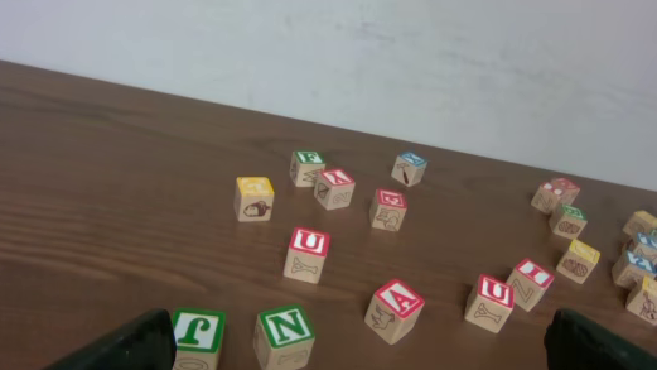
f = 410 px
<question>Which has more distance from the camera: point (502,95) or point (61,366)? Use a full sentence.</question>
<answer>Comparing point (61,366) with point (502,95), the object at greater depth is point (502,95).</answer>
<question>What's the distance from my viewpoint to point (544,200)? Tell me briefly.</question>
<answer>The photo places point (544,200) at a depth of 52.7 cm.</answer>
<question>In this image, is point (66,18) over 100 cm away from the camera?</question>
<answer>no</answer>
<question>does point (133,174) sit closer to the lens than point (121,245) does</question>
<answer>no</answer>
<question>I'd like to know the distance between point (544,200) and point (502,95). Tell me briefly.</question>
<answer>The distance of point (544,200) from point (502,95) is about 17.3 cm.</answer>
